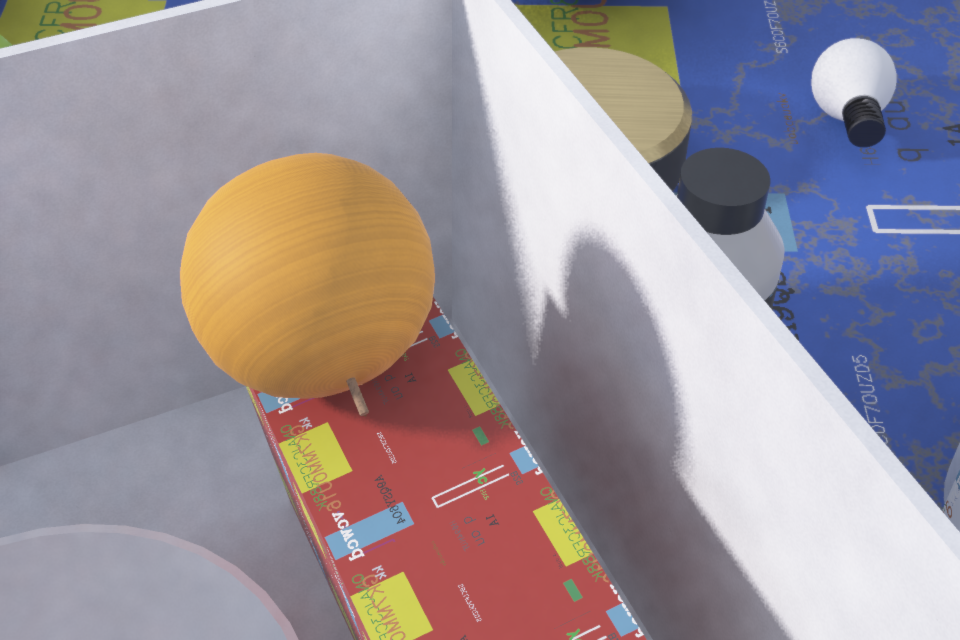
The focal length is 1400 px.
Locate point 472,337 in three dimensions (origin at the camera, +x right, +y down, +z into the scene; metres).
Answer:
(-0.003, 0.007, 0.541)

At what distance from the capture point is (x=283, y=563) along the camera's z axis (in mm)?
478

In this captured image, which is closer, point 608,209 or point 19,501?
point 608,209

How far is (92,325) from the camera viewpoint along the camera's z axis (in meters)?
0.48

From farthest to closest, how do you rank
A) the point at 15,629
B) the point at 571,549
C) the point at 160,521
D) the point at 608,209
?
the point at 160,521 > the point at 15,629 > the point at 608,209 > the point at 571,549

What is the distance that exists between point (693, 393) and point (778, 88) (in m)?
0.34

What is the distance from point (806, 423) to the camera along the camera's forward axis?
0.32 metres

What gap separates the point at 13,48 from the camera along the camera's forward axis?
39.8cm

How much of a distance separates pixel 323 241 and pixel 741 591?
0.15 metres

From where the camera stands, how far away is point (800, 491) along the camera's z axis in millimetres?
336

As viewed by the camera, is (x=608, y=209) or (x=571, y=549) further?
(x=608, y=209)

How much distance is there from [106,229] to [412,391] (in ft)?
0.42

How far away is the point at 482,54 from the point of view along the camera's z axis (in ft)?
1.45

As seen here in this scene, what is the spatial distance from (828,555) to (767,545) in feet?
0.10

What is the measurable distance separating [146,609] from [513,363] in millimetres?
153

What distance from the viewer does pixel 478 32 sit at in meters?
0.44

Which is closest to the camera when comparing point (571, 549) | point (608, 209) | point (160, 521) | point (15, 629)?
point (571, 549)

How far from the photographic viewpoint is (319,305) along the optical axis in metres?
0.35

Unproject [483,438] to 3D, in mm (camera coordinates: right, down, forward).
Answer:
(1, 32, 382)

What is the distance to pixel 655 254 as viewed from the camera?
0.37 metres

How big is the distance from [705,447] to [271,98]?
0.18m

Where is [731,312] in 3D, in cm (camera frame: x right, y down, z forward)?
(6.1, -0.2, 34.1)

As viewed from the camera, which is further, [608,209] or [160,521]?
[160,521]
